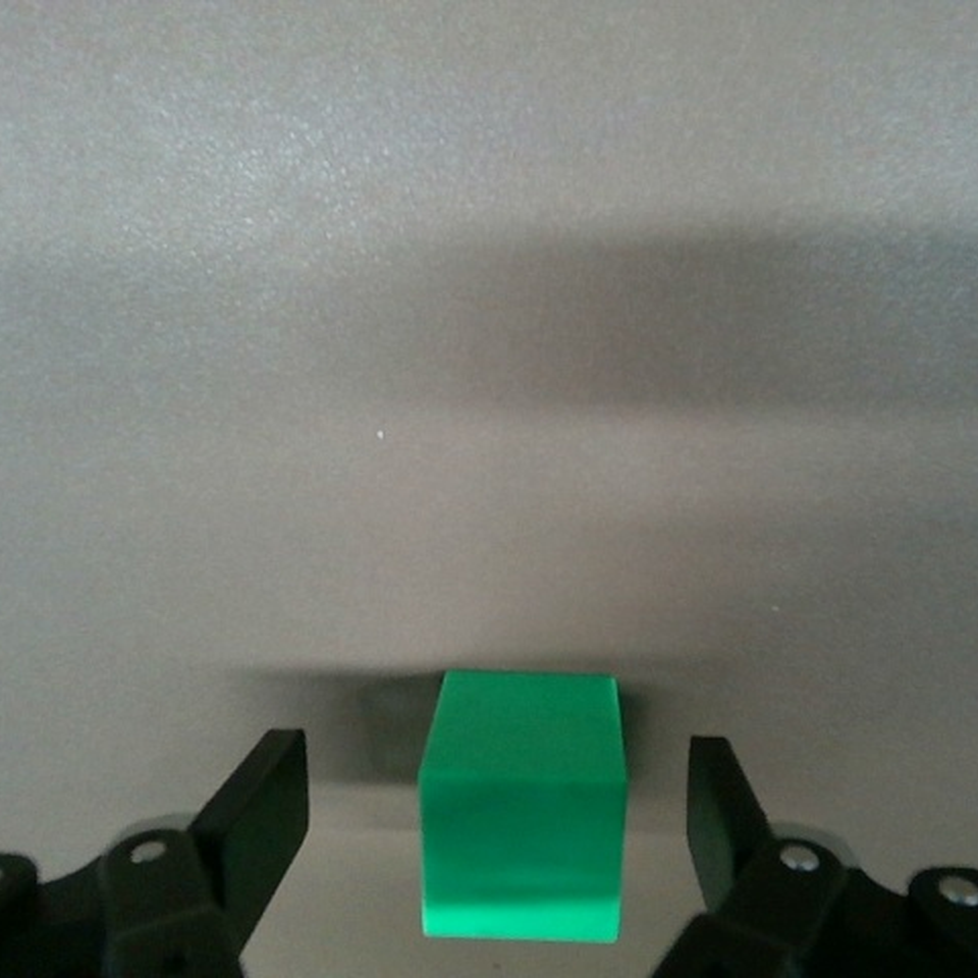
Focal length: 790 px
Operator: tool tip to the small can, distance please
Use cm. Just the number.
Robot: Not visible.
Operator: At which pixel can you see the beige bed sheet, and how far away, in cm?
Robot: No beige bed sheet in this image.
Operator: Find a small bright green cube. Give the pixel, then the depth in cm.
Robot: [518, 832], 12.8 cm
